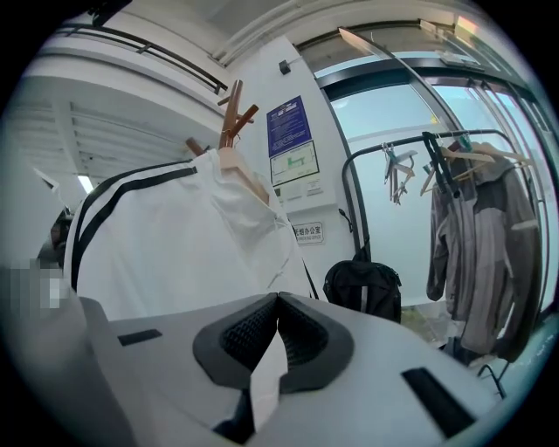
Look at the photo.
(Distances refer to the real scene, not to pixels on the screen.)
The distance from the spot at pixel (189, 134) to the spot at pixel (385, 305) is 77 inches.
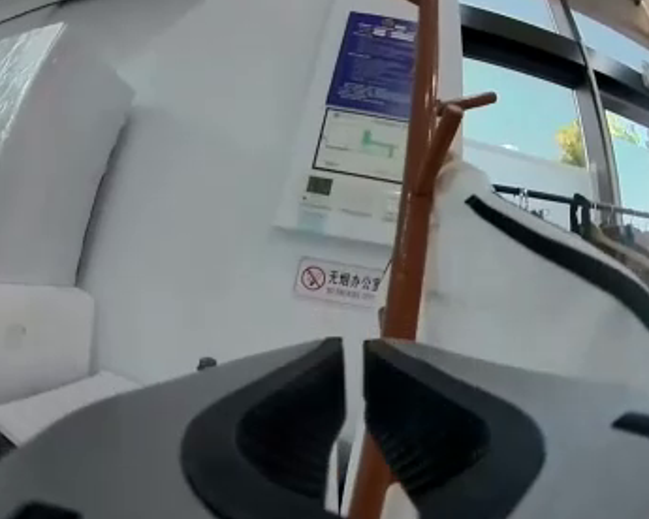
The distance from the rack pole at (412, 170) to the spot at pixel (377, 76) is 28 inches.
